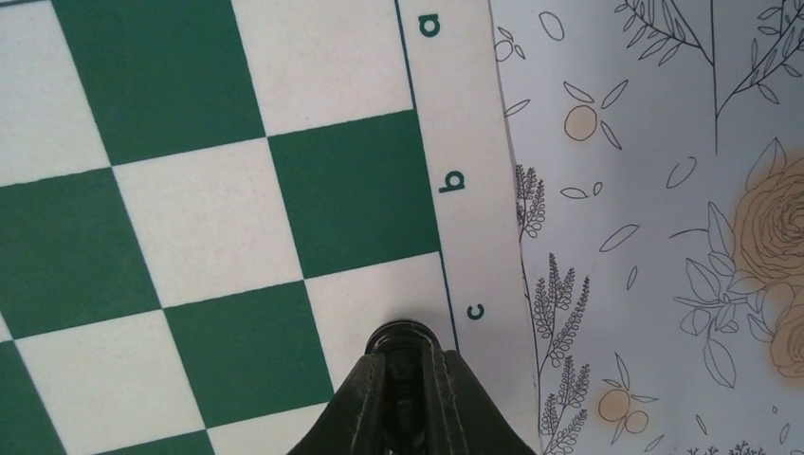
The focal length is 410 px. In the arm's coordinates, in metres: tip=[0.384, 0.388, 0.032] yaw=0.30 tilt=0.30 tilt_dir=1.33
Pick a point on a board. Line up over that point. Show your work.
Board: at (258, 204)
Where the gripper would land: (402, 339)
Offset right in the image ≈ -0.036 m
Offset up in the image ≈ 0.040 m
Image right, in the arm's axes = (cos(yaw), sin(yaw)) = (cos(0.30), sin(0.30)) = (0.955, 0.296)
Image up, in the arm's axes = (-sin(yaw), cos(yaw)) = (-0.296, 0.955)
Move = offset right × image right + offset up × image up = -0.036 × (0.955, 0.296) + 0.040 × (-0.296, 0.955) = (-0.046, 0.028) m
New position = tip + move = (0.384, 0.388) + (-0.046, 0.028) = (0.338, 0.416) m
Length of the move = √((-0.046)² + 0.028²) = 0.054 m
Already lined up (within 0.02 m)? 0.054 ≥ 0.02, so no
